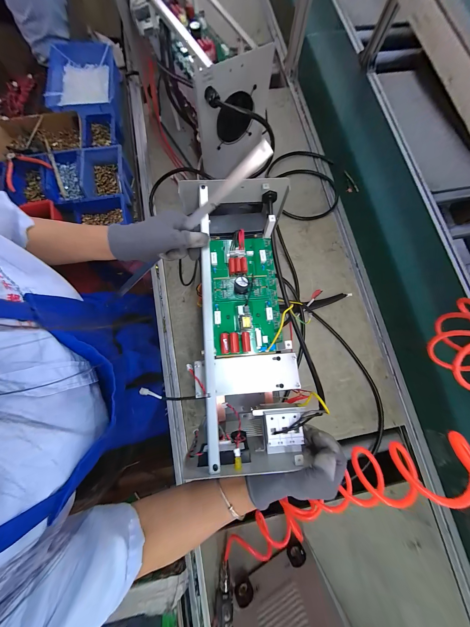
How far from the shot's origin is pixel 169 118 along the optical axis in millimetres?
758

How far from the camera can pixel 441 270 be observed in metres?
0.612

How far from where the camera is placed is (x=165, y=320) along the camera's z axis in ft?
2.052

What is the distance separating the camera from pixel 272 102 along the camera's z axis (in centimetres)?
84.5

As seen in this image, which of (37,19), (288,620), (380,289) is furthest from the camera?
(37,19)

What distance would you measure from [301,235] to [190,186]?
17.46 inches

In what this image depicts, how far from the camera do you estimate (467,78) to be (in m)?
0.365

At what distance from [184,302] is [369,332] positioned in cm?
57.8

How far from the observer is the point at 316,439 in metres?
0.279

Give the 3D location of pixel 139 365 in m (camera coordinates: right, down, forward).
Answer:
(-0.216, 0.118, 0.463)

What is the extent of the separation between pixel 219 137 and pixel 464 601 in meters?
1.338

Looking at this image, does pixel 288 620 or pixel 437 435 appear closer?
pixel 288 620

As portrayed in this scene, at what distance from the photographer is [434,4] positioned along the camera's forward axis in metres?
0.369

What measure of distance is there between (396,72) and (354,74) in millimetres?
190

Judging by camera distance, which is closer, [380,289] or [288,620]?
[288,620]

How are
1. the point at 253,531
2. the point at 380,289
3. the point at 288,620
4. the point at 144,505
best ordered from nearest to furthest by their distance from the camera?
the point at 144,505
the point at 288,620
the point at 253,531
the point at 380,289

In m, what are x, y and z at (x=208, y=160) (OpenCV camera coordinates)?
(-0.082, -0.473, 0.631)

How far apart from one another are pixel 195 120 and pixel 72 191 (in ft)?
1.467

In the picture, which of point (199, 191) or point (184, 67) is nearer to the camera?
point (199, 191)

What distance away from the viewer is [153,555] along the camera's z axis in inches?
10.27

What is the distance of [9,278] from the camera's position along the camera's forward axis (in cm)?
20.2

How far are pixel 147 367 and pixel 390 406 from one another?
2.227ft

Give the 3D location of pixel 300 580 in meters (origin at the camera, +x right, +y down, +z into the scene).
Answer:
(0.135, 0.552, 0.420)
